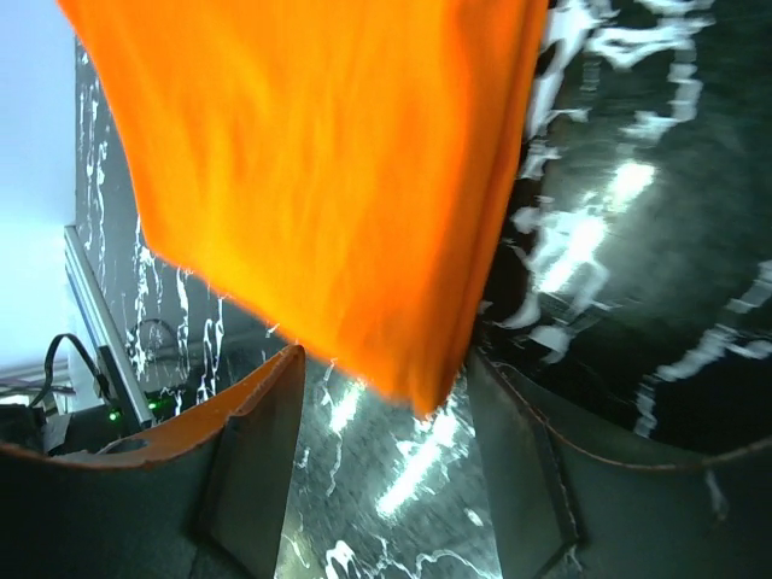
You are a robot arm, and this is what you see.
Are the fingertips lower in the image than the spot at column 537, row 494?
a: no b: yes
a

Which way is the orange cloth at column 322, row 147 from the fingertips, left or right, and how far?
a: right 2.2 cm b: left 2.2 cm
b

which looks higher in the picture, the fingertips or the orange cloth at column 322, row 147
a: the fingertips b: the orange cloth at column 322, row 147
b

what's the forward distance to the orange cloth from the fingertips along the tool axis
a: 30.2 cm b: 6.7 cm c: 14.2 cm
b

